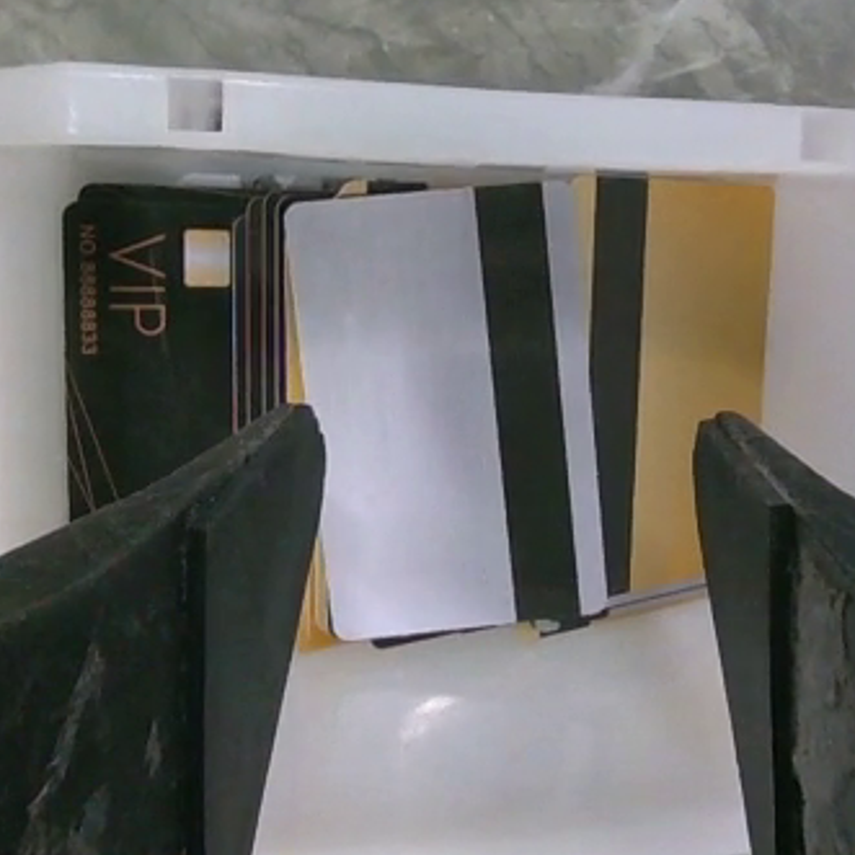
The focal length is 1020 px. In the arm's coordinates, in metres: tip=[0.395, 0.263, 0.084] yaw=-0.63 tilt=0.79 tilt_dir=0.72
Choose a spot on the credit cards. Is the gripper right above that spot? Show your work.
Credit cards: pixel (437, 414)
Spot straight below the gripper: (480, 365)
Gap right in the picture ≈ -0.008 m
Gap up in the picture ≈ -0.009 m
Picture right, in the arm's axes = (cos(yaw), sin(yaw)) = (cos(-0.63), sin(-0.63)) = (0.808, -0.589)
Picture up, in the arm's axes = (-sin(yaw), cos(yaw)) = (0.589, 0.808)
Move = gap right × picture right + gap up × picture up = -0.008 × (0.808, -0.589) + (-0.009) × (0.589, 0.808) = (-0.012, -0.003) m
Target = tip + move = (0.395, 0.263) + (-0.012, -0.003) = (0.383, 0.260) m
Distance to move = √((-0.012)² + (-0.003)²) = 0.012 m
Lined up (within 0.02 m)? 0.012 < 0.02, so yes
